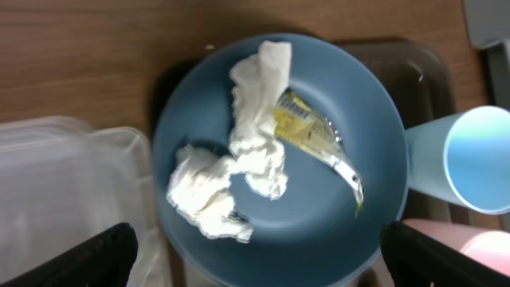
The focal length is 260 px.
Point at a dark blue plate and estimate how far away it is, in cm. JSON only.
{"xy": [319, 199], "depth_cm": 24.6}
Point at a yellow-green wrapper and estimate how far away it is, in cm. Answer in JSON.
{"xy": [311, 131], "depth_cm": 20.9}
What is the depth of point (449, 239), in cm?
18.9
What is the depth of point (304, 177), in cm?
24.5
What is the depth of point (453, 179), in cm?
22.4
